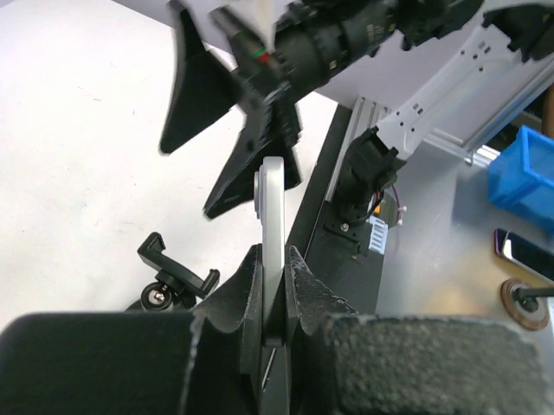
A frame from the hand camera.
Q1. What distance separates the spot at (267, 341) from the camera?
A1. About 11.0 cm

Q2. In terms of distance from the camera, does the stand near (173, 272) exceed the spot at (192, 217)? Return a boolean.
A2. False

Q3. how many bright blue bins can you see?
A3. there's one blue bin.

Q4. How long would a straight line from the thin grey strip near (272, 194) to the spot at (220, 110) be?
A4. About 21.2 cm

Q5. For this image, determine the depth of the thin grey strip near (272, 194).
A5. About 12.0 cm

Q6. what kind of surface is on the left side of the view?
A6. a plain white tabletop

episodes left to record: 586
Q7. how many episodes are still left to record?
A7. there are 586 episodes left to record.

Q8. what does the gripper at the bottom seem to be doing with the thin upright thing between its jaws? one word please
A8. holding

